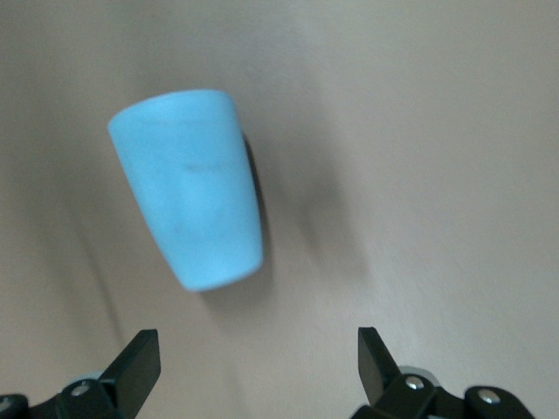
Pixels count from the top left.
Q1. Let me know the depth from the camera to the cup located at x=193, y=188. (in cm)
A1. 17.9

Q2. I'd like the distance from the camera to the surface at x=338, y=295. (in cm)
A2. 22.9

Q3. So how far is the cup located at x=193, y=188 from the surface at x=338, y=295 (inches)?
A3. 4.8

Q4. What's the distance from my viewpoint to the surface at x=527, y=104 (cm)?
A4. 21.6

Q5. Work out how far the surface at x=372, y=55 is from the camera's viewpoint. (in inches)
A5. 8.9

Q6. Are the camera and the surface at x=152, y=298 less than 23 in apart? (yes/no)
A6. yes

